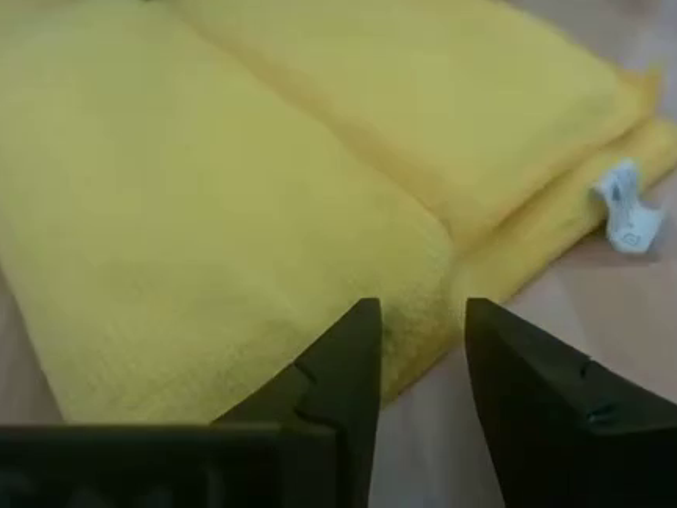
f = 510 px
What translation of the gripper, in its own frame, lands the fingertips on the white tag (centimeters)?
Right 6.1cm, up 1.0cm, forward 4.0cm.
